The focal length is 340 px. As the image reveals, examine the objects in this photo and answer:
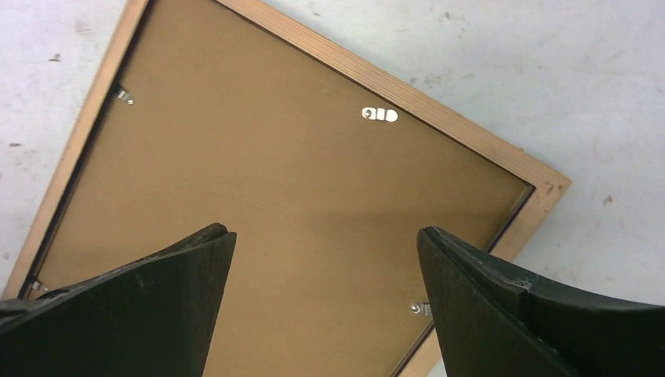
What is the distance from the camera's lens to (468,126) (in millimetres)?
218

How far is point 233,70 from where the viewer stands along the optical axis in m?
0.257

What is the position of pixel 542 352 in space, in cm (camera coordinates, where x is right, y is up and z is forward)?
(4.0, -3.1, 6.3)

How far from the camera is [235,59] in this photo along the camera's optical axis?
25.6cm

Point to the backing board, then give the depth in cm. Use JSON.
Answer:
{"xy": [298, 196], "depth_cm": 25.5}

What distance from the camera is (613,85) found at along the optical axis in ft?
0.705

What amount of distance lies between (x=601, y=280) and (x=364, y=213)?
0.540 feet

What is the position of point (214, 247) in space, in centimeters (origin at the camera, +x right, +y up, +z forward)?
(-4.3, -2.2, 12.7)

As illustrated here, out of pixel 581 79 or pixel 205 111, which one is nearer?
pixel 581 79

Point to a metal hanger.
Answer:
[379, 115]

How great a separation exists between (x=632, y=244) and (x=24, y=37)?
510 mm

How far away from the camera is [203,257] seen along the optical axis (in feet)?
0.381

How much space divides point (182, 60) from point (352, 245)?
0.639 feet

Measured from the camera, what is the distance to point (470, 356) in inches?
3.71

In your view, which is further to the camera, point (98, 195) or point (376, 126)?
point (98, 195)

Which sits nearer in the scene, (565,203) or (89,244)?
(565,203)

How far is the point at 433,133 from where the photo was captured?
0.233 meters

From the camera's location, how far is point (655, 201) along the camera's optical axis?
0.216m

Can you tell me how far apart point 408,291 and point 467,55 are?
171mm
